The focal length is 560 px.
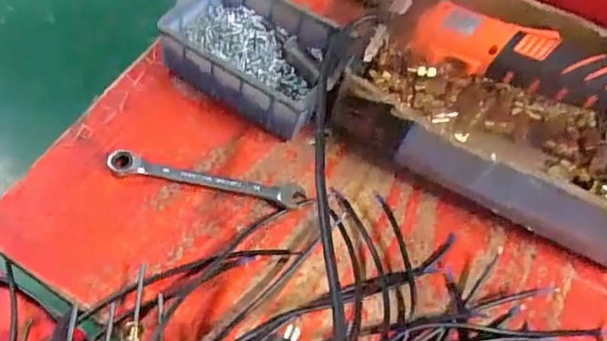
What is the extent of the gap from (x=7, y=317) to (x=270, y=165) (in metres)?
0.23

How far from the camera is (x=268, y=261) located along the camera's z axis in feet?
1.31

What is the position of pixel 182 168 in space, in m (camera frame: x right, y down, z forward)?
(-0.097, -0.002, 0.431)

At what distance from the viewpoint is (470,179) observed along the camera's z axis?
0.43 m

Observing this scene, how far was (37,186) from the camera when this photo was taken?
40.3 cm

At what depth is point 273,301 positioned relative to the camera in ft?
1.26

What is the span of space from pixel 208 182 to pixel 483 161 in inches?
7.76

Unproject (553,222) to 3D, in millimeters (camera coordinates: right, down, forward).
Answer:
(174, 38, 431)

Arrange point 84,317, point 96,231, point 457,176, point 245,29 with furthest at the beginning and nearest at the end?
point 245,29 → point 457,176 → point 96,231 → point 84,317

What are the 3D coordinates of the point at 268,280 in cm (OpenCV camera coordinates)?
(-2.6, 7.8, 39.2)

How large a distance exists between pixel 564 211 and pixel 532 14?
0.18 metres

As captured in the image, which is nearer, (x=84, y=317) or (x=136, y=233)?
(x=84, y=317)

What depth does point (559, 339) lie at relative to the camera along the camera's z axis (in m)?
0.41

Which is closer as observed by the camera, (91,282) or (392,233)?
(91,282)

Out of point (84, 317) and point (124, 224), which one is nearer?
point (84, 317)

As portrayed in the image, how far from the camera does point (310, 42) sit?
47.9 centimetres

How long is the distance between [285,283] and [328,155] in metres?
0.12

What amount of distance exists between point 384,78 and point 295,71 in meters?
0.08

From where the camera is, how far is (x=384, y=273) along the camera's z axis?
0.42 meters

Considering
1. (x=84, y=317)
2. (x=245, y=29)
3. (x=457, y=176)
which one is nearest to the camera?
(x=84, y=317)

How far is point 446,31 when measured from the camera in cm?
44.7

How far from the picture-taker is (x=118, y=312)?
362 mm

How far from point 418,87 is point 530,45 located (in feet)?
0.28
